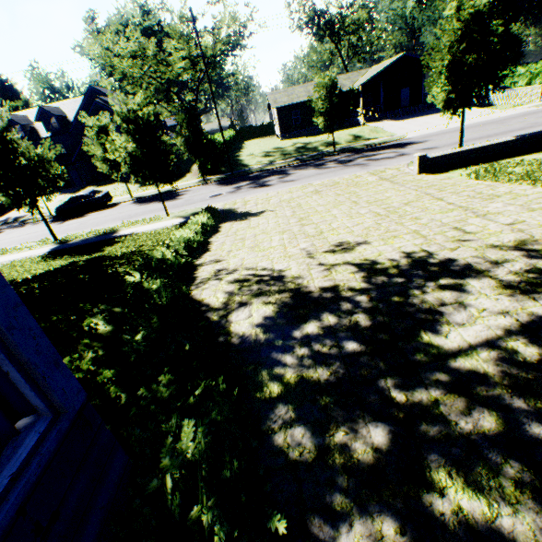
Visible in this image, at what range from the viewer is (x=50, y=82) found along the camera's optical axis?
251 feet

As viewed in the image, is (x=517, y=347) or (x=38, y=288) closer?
(x=517, y=347)

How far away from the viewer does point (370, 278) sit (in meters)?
5.41

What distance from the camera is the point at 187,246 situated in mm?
9249

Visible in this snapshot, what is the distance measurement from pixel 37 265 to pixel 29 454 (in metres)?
14.3

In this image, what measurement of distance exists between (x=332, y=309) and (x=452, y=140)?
71.6ft

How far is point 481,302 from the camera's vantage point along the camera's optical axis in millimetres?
4267

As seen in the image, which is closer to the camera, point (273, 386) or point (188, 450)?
point (188, 450)

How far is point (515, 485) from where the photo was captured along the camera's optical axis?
92.7 inches

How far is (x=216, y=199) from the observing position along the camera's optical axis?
1931 cm

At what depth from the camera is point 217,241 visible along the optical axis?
10373 mm

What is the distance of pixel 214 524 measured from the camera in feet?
6.56

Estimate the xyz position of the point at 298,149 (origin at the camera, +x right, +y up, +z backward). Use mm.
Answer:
(2937, 13086, -31873)

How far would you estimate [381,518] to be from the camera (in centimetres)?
233

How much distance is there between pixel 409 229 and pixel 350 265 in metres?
2.37

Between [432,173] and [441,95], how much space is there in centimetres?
527

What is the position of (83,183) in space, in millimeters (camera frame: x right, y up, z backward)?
(-27621, 12827, -43182)

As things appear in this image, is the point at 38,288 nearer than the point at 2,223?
Yes

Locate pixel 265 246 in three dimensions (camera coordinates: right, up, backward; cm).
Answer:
(-17, 70, -851)

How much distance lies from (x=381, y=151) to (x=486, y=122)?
1011 cm

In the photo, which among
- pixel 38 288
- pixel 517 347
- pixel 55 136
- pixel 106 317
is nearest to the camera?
pixel 517 347

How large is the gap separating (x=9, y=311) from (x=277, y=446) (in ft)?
8.48

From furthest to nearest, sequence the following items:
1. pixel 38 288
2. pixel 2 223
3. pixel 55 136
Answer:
pixel 55 136 > pixel 2 223 > pixel 38 288
